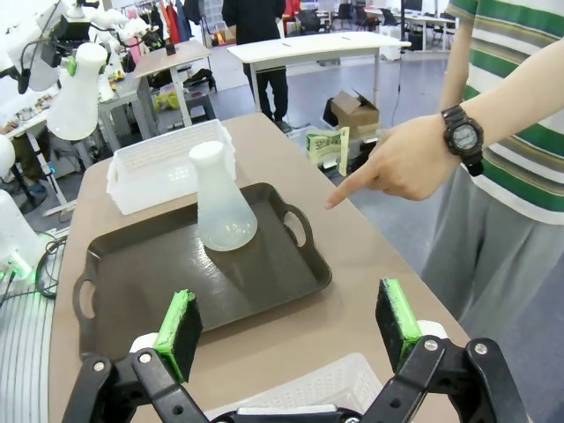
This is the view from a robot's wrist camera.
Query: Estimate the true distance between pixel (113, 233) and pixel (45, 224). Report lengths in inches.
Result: ~94.0 inches
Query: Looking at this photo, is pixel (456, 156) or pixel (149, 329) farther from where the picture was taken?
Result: pixel (149, 329)
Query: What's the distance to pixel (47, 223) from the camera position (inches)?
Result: ~87.6 inches
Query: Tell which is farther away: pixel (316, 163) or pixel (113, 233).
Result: pixel (316, 163)
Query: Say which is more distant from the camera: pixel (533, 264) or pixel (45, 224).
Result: pixel (45, 224)
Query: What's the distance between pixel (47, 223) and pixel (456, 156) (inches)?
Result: ~115.6 inches
